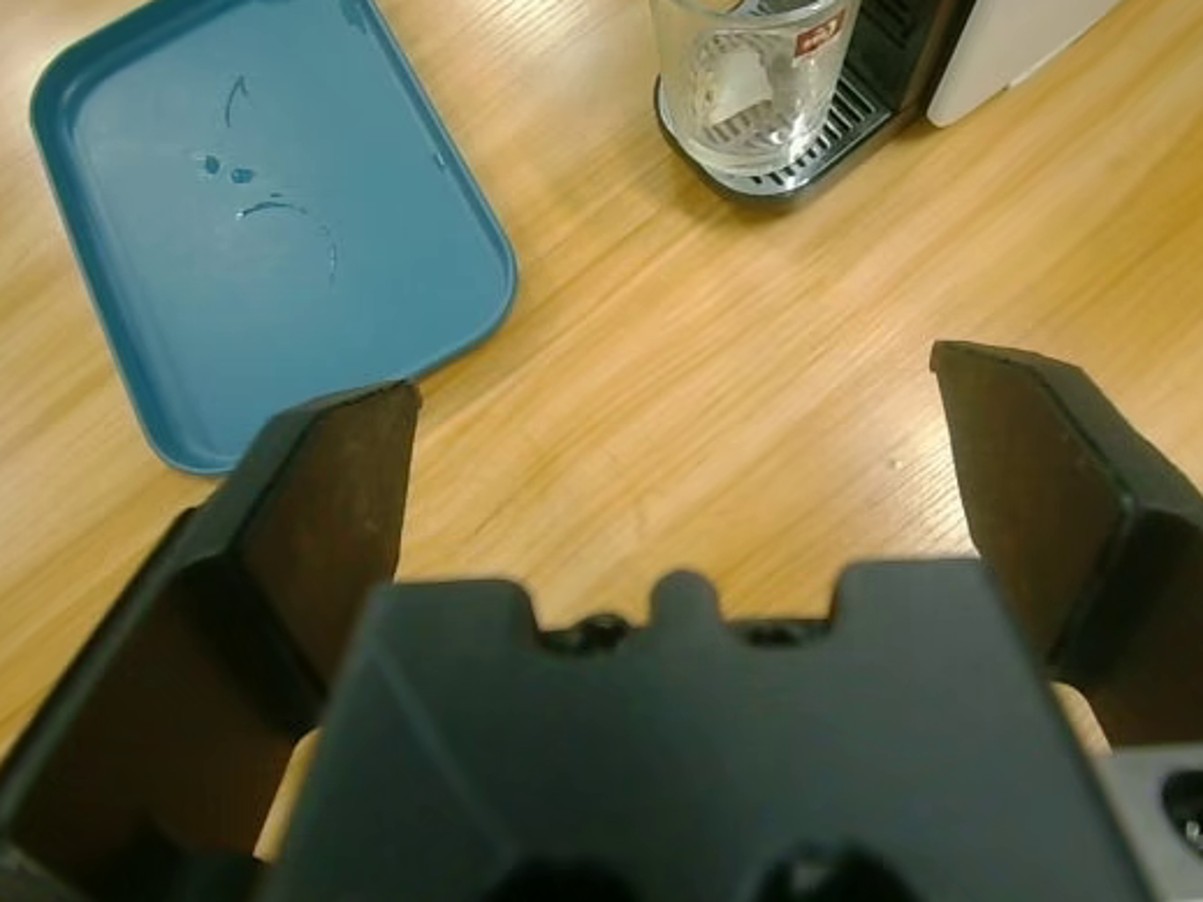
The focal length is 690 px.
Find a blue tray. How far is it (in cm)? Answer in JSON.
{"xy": [267, 205], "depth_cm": 31.2}
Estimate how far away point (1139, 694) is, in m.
0.08
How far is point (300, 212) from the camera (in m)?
0.31
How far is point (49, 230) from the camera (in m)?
0.32
